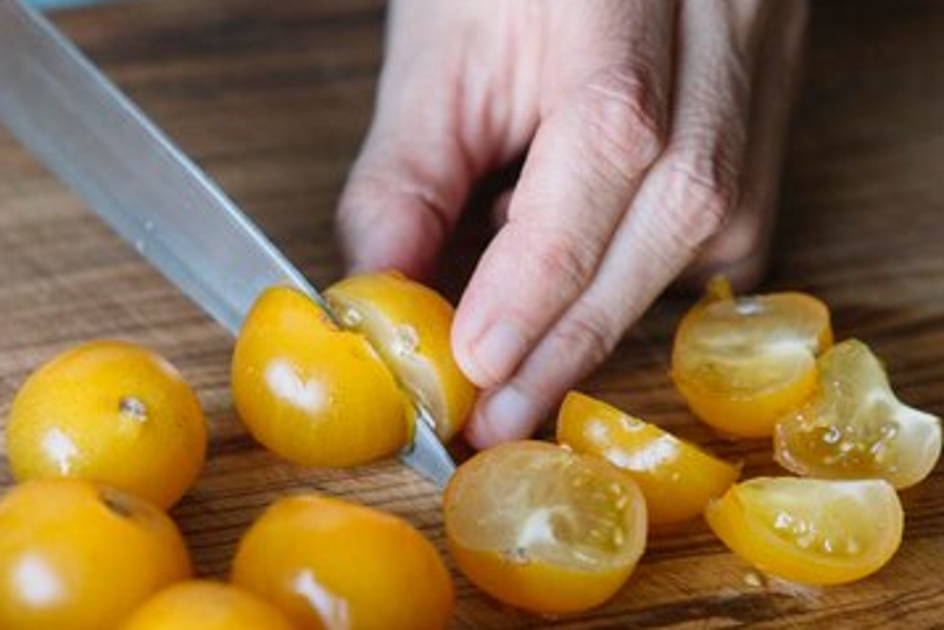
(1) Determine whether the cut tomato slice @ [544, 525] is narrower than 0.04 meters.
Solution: Yes
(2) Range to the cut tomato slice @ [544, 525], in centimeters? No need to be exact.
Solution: The camera is 40 centimeters from the cut tomato slice @ [544, 525].
